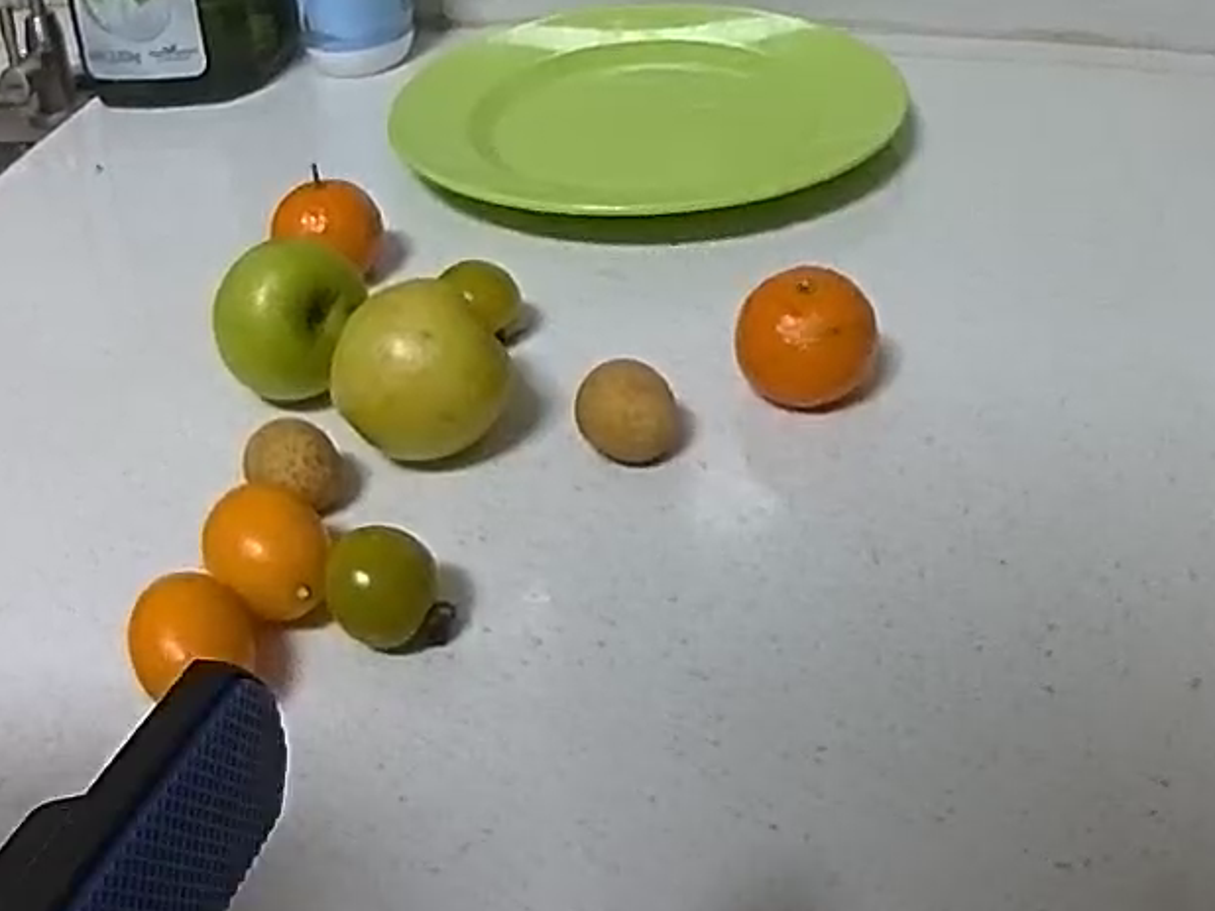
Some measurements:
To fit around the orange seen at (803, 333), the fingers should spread 4 centimeters.
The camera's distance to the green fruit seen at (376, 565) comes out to 27 centimeters.
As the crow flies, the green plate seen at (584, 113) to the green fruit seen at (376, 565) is 30 centimeters.
